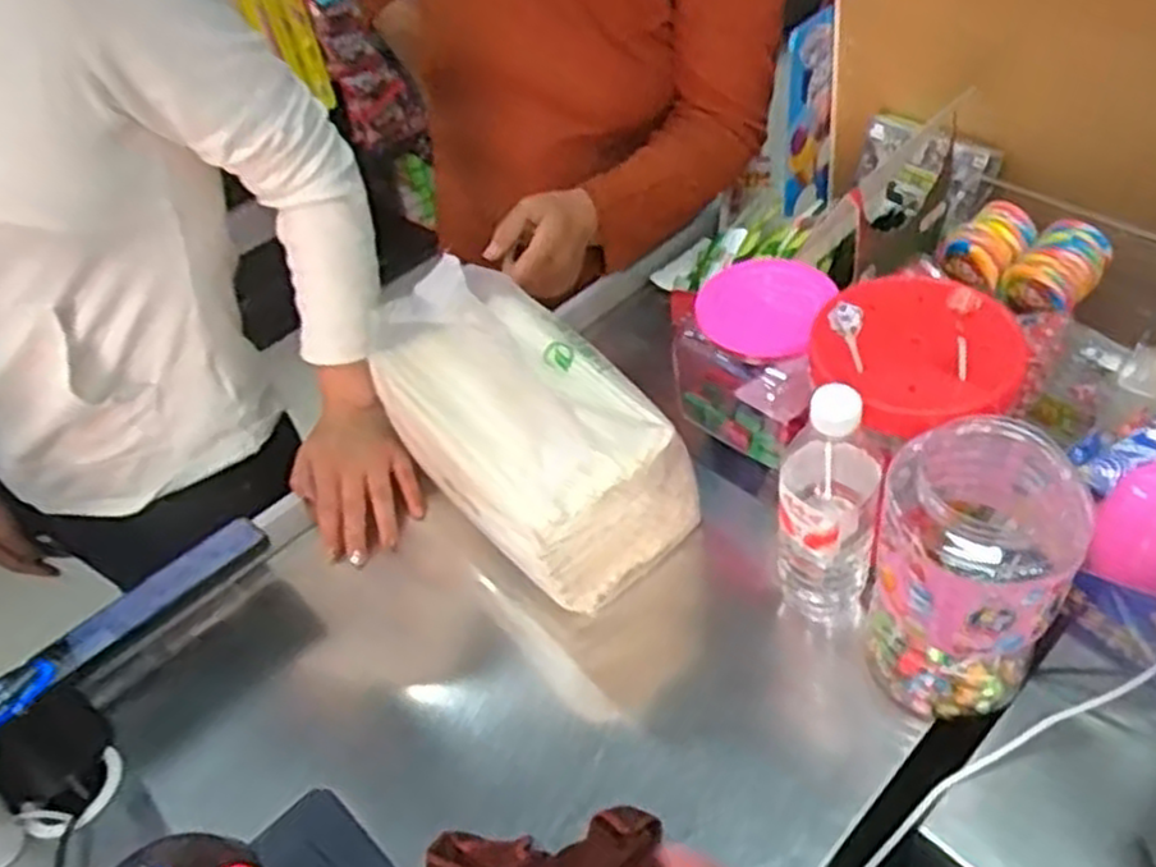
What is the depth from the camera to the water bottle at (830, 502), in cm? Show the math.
Edges: (842, 383), (811, 618)
Actual size across the view: about 17.2 cm
Size in the image = sqrt((842 - 811)^2 + (618 - 383)^2) = 237 px
Focal length: about 930 px
Distance = focal length * actual size / size in the image = 930 * 17.2 / 237 = 67.5 cm
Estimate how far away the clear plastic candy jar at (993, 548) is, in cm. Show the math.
Edges: (974, 415), (974, 716)
Actual size across the view: about 20.4 cm
Size in the image = 716 - 415 = 301 px
Distance = focal length * actual size / size in the image = 930 * 20.4 / 301 = 63.0 cm
